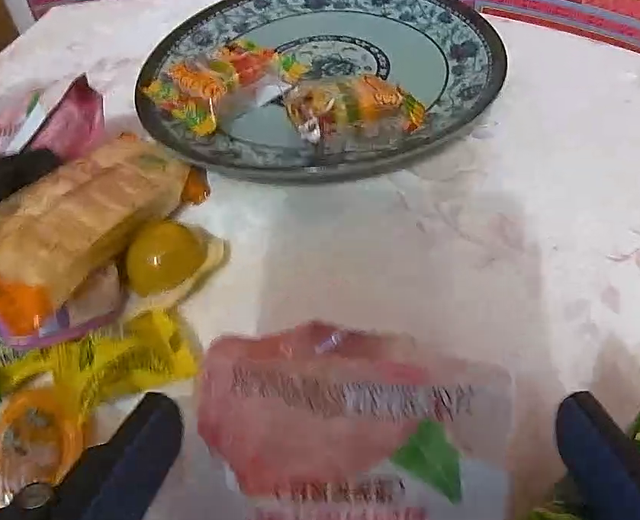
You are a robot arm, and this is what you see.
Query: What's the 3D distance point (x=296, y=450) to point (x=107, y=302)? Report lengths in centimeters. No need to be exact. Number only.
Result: 8
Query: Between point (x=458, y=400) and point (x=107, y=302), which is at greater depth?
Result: point (x=107, y=302)
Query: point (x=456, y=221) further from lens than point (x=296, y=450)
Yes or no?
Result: Yes.
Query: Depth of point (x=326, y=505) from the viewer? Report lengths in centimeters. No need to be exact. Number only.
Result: 8
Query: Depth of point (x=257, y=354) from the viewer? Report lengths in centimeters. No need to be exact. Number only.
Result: 10
